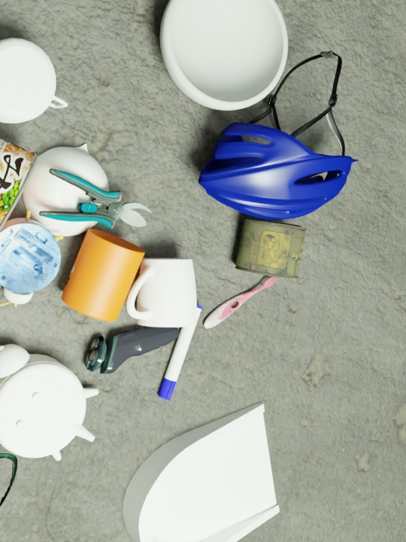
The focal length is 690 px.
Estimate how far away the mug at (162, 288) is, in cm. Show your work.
Opposite edges: (125, 303), (197, 303)
Physical span across the view ≈ 9.6 cm
Span in the image = 197 - 125 = 72 px
Distance from the camera = focal length · physical span / span in the image = 690 · 9.6 / 72 = 92.0 cm
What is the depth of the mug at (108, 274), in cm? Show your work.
Opposite edges: (117, 236), (86, 316)
Physical span across the view ≈ 11.1 cm
Span in the image = √((117 - 86)² + (316 - 236)²) = 86 px
Distance from the camera = focal length · physical span / span in the image = 690 · 11.1 / 86 = 89.1 cm
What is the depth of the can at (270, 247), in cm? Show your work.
Opposite edges: (238, 242), (302, 253)
Physical span across the view ≈ 9.2 cm
Span in the image = √((302 - 238)² + (253 - 242)²) = 65 px
Distance from the camera = focal length · physical span / span in the image = 690 · 9.2 / 65 = 97.7 cm
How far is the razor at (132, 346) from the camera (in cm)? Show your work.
Opposite edges: (85, 356), (177, 337)
Physical span across the view ≈ 12.9 cm
Span in the image = √((177 - 85)² + (356 - 337)²) = 94 px
Distance from the camera = focal length · physical span / span in the image = 690 · 12.9 / 94 = 94.7 cm
